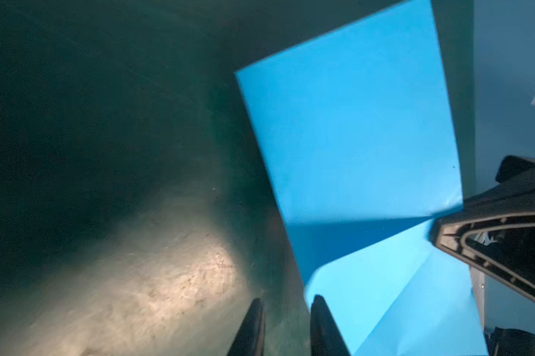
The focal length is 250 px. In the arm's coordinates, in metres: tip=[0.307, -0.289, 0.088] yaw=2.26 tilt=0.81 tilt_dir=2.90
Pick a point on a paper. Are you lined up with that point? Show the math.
Paper: at (347, 98)
Spot straight below the gripper: (204, 240)
Error right in the image ≈ 0.040 m
Error up in the image ≈ 0.074 m
Image right, in the arm's axes = (cos(yaw), sin(yaw)) = (cos(2.26), sin(2.26)) = (-0.636, 0.772)
Image up, in the arm's axes = (-sin(yaw), cos(yaw)) = (-0.772, -0.636)
Move = error right × image right + error up × image up = 0.040 × (-0.636, 0.772) + 0.074 × (-0.772, -0.636) = (-0.083, -0.016) m
Target = tip + move = (0.307, -0.289) + (-0.083, -0.016) = (0.224, -0.305) m
Distance to move = √((-0.083)² + (-0.016)²) = 0.085 m
Lined up (within 0.02 m)? 0.085 ≥ 0.02, so no
